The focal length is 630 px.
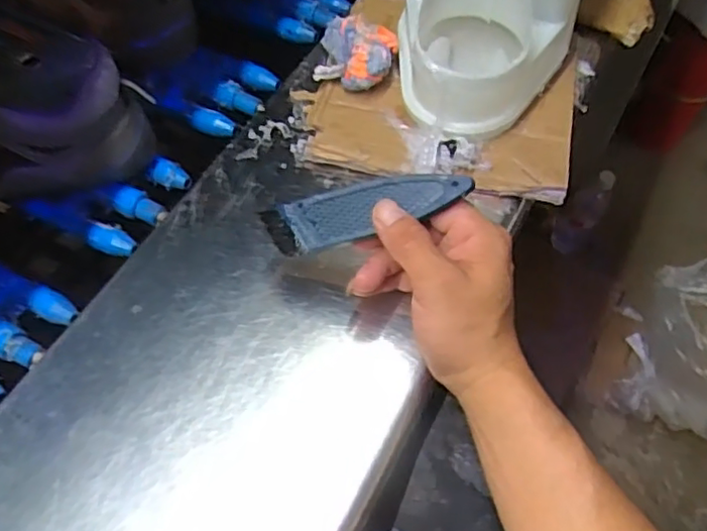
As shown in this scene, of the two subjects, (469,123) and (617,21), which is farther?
(617,21)

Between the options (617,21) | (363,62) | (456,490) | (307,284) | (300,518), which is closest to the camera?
(300,518)

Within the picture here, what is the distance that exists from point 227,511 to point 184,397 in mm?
75

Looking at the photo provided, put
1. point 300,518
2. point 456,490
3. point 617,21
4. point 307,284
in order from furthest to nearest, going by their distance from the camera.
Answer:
point 617,21 > point 307,284 > point 456,490 > point 300,518

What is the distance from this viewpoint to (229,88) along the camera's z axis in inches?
22.57

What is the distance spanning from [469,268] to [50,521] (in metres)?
0.276

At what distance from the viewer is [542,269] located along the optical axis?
46.21 inches

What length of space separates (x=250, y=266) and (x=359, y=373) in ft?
0.366

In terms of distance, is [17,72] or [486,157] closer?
[17,72]

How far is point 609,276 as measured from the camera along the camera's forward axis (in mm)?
1236

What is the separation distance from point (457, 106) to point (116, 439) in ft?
1.065

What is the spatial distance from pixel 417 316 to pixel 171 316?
173mm

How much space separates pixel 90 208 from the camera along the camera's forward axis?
0.512 metres

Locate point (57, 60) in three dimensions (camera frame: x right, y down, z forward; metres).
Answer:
(-0.197, -0.137, 0.419)

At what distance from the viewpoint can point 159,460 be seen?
374 mm

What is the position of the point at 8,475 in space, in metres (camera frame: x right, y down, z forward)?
(-0.203, 0.124, 0.370)

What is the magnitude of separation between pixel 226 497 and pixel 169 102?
0.359m

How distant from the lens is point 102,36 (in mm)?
559

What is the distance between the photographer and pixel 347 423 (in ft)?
1.267

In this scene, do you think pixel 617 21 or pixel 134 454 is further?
pixel 617 21

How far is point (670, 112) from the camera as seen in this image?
1.294 meters

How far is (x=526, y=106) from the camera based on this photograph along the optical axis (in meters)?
0.504

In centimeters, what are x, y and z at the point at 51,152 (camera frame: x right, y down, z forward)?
(-21.7, -8.1, 45.3)
